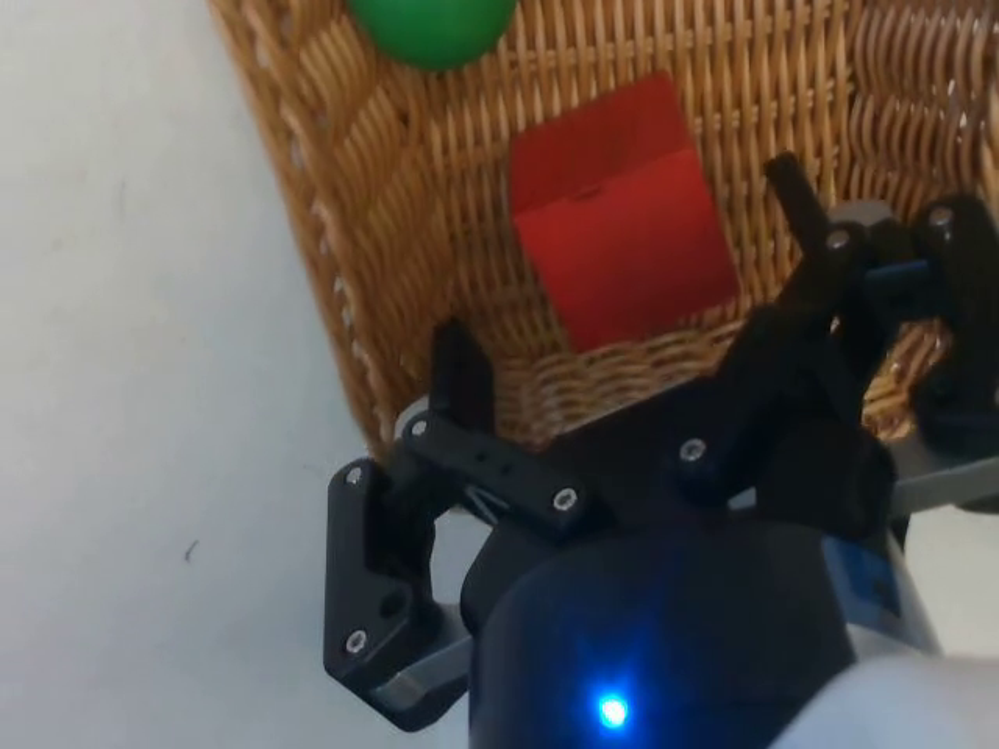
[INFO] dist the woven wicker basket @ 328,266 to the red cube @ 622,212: 8.1 centimeters.
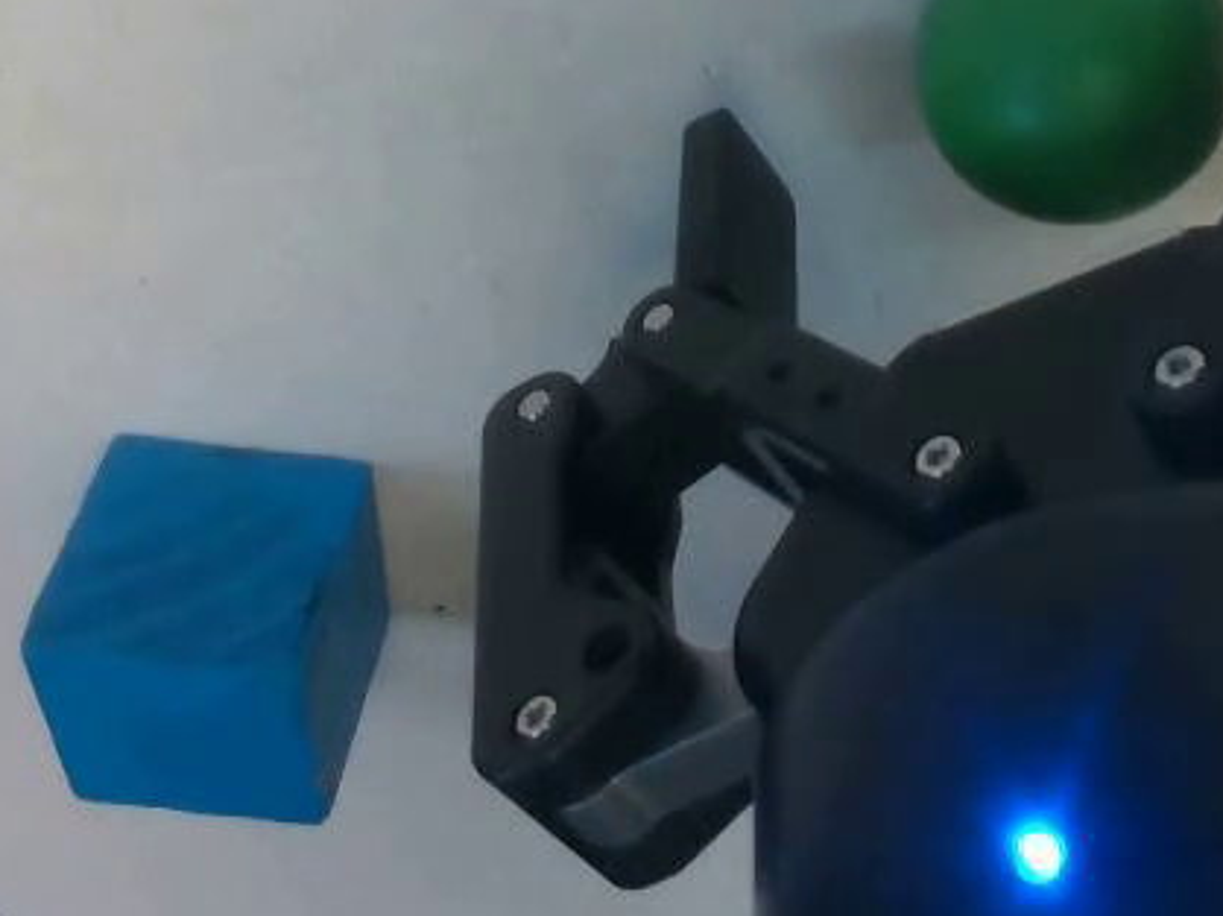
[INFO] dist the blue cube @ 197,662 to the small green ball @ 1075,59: 19.0 centimeters.
